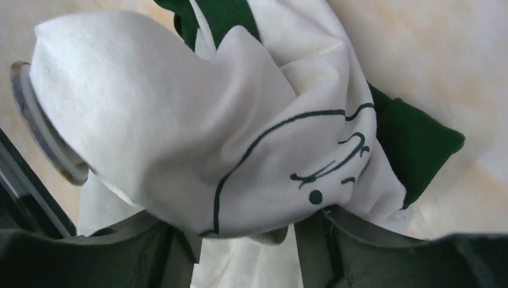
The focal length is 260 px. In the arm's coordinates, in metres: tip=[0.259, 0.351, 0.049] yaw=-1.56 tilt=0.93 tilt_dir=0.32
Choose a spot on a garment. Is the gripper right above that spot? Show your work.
Garment: pixel (180, 120)
Going straight down, the gripper lands at: (265, 175)
Error right in the picture ≈ 0.006 m, ignoring height (the point only appears left of the landing spot because of the viewpoint)
Error up in the picture ≈ 0.028 m
Picture right, in the arm's axes = (cos(yaw), sin(yaw)) = (cos(-1.56), sin(-1.56)) = (0.011, -1.000)
Picture up, in the arm's axes = (-sin(yaw), cos(yaw)) = (1.000, 0.011)
Move = error right · picture right + error up · picture up = 0.006 · (0.011, -1.000) + 0.028 · (1.000, 0.011) = (0.028, -0.006) m
Target = tip + move = (0.259, 0.351) + (0.028, -0.006) = (0.287, 0.345) m
Distance to move = √(0.028² + (-0.006)²) = 0.029 m
Lined up (within 0.02 m)? 0.029 ≥ 0.02, so no
